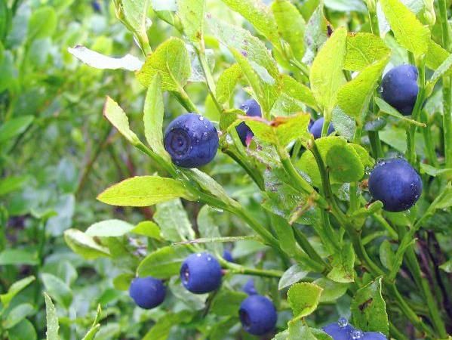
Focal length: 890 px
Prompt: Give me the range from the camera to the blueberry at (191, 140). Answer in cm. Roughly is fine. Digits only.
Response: 13

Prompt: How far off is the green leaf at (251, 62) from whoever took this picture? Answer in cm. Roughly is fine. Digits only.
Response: 12

